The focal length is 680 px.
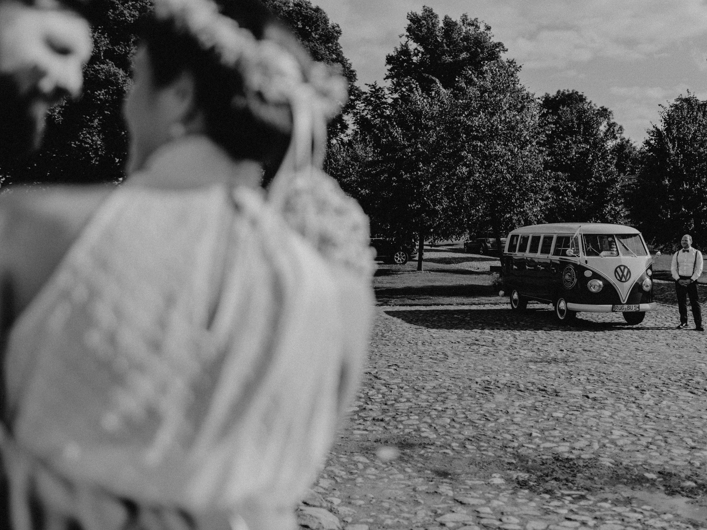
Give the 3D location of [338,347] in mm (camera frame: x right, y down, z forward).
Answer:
(-26, 146, 1197)

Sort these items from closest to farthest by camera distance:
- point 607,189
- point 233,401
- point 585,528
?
point 233,401, point 585,528, point 607,189

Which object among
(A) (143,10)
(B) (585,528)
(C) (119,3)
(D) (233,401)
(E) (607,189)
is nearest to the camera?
(D) (233,401)

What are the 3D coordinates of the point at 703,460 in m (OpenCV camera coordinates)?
(2.97, 1.66, 5.74)

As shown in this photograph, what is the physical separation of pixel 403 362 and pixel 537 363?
1.98 m

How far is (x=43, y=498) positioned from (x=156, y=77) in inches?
27.2

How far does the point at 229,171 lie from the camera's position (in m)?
1.15

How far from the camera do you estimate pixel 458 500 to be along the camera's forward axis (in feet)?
16.2

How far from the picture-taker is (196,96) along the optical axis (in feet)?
3.69

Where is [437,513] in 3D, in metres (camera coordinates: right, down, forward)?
(0.58, 1.71, 4.69)

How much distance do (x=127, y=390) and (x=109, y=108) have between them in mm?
13096

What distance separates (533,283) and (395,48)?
93.6ft

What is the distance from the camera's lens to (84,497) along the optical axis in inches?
41.4

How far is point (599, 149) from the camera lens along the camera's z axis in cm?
2817

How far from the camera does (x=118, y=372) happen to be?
1.01 meters

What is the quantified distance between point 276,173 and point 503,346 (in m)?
10.8

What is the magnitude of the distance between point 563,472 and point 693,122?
840 inches

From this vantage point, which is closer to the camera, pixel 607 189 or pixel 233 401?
pixel 233 401

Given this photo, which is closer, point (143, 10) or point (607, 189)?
point (143, 10)

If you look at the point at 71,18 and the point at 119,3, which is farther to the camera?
the point at 119,3

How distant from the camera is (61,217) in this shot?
989 mm

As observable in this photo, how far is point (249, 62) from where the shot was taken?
112 cm

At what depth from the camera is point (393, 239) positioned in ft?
75.4
